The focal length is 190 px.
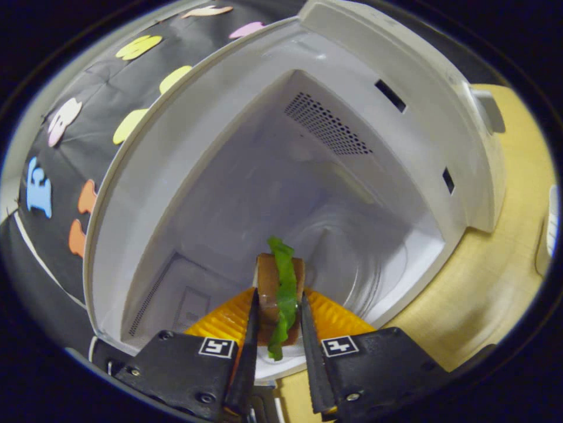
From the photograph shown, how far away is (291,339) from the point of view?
104 mm

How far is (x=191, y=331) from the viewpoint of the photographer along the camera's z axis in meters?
0.068

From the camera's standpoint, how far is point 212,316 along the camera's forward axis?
0.288 feet

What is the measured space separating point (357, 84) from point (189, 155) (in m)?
0.083

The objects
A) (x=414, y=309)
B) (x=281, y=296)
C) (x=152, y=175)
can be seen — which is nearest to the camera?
(x=152, y=175)

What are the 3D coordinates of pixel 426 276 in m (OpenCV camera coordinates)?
(0.145, 0.071, 0.134)

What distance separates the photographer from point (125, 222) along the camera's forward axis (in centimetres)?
5.1

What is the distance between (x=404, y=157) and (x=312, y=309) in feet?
0.384

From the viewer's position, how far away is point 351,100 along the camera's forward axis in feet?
0.226

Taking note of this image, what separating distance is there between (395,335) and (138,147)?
13.8 cm

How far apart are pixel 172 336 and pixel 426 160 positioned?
0.573 feet

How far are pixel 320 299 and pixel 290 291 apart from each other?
0.078 feet

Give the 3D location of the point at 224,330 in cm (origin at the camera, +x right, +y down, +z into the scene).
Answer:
(-2.8, 6.9, 7.5)

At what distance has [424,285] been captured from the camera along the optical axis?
139 mm

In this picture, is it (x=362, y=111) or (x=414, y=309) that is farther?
(x=414, y=309)

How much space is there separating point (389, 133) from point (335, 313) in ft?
0.389

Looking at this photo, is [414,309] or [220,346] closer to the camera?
[220,346]

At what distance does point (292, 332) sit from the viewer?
104 mm

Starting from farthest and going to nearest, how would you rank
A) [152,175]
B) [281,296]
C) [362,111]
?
[281,296], [362,111], [152,175]

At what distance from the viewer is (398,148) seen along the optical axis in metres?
0.084

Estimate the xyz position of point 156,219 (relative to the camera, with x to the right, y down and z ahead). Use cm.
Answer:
(-4.3, 0.3, 5.4)

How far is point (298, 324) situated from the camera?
106 mm
